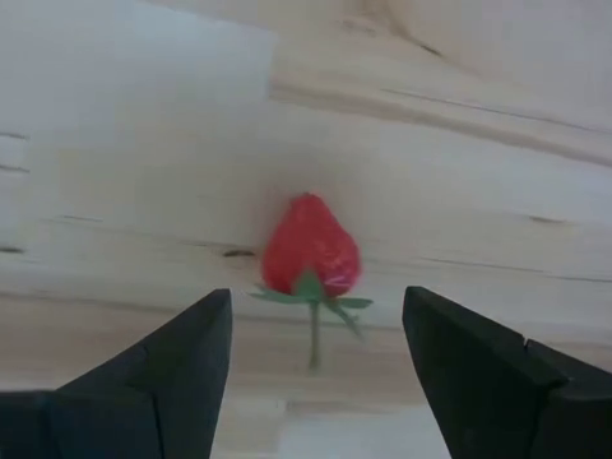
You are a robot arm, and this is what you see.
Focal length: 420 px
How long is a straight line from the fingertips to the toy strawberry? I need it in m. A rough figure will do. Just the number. 0.02
